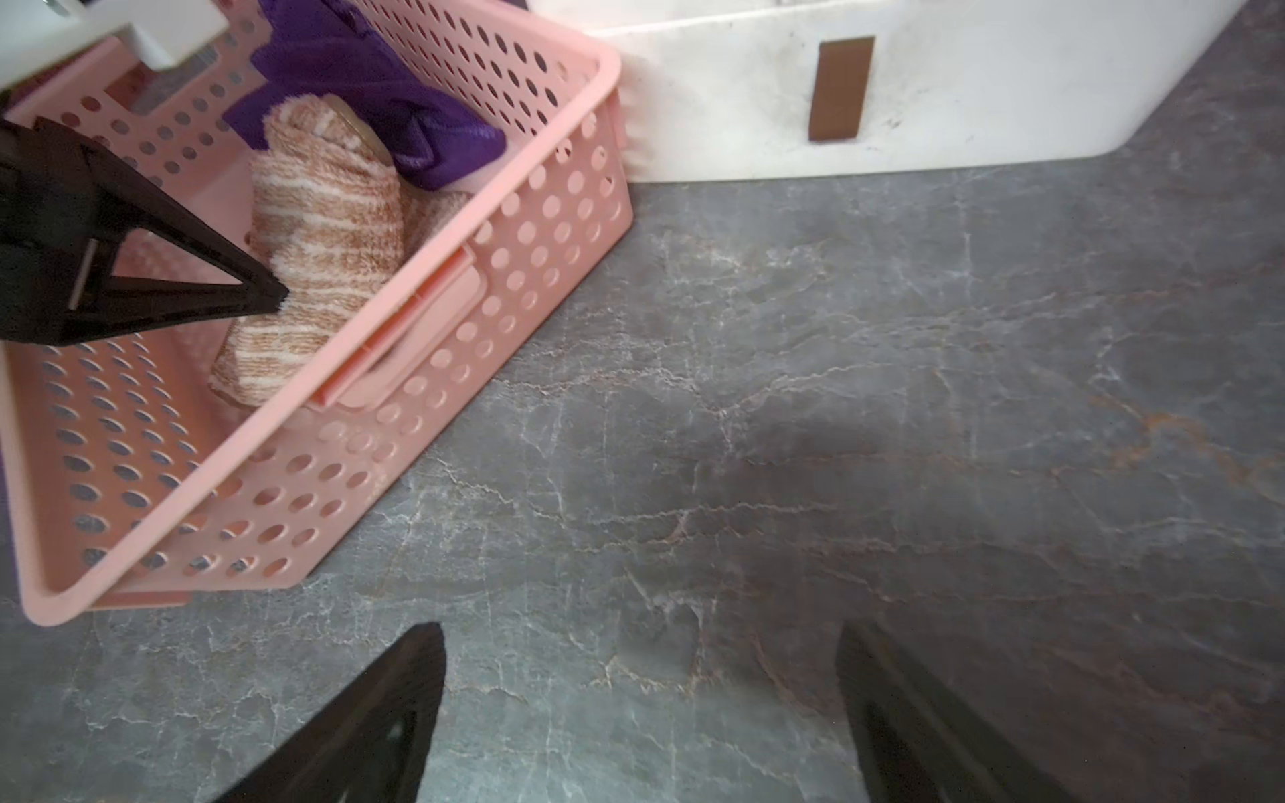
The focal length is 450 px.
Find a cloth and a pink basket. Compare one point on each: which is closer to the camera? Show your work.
Cloth: at (323, 54), depth ≈ 30.3 cm
Pink basket: at (136, 533), depth ≈ 14.4 cm
Depths: 14.4 < 30.3
Answer: pink basket
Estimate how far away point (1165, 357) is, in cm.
17.0
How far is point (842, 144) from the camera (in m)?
0.22
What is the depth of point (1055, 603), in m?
0.15
